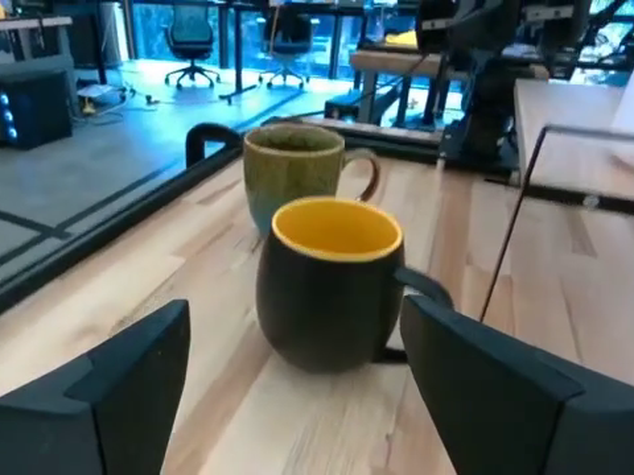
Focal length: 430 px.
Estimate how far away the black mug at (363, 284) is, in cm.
28.2
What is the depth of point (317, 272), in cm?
26.5
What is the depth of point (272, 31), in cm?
423.3
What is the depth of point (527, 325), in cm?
37.6
